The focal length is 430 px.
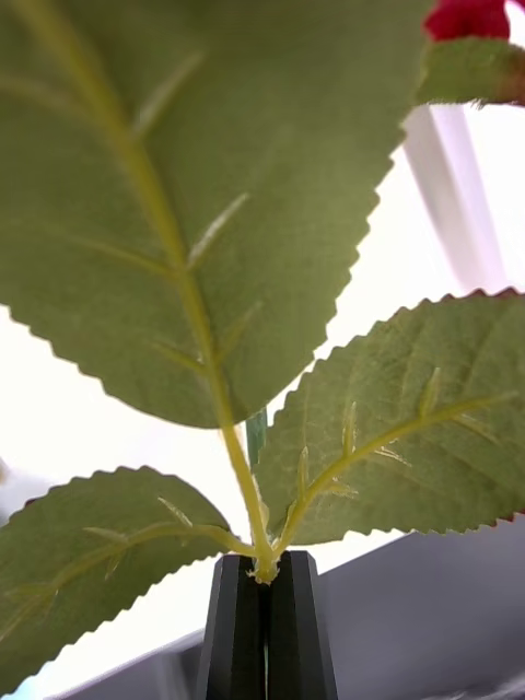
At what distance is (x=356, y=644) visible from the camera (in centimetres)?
41.9

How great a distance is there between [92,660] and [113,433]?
0.860 ft

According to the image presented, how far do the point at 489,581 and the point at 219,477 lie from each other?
29.8 centimetres

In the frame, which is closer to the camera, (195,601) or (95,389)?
(95,389)

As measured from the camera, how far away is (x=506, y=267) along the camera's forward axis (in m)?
0.242

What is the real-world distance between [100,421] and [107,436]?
1.2cm

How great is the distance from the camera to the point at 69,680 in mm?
393

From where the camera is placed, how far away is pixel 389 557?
362 mm

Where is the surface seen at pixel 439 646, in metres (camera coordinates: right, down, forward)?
(0.188, 0.305, 0.438)

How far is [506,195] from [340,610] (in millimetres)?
365

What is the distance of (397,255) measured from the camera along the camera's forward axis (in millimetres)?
231

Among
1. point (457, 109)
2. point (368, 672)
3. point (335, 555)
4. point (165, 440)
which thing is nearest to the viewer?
point (457, 109)

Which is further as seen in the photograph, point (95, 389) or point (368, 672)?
point (368, 672)

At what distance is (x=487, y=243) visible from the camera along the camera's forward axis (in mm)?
234

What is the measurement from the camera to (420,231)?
226 millimetres

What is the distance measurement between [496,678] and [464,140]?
53.7cm

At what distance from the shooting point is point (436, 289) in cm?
24.3

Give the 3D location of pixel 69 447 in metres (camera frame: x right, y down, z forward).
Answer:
(-0.116, 0.060, 0.265)

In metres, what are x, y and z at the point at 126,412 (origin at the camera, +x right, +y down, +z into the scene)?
(-0.078, 0.037, 0.258)

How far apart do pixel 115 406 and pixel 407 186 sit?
0.201 meters

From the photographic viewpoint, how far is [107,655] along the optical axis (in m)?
0.381

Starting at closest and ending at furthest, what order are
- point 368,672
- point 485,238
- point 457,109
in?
point 457,109, point 485,238, point 368,672
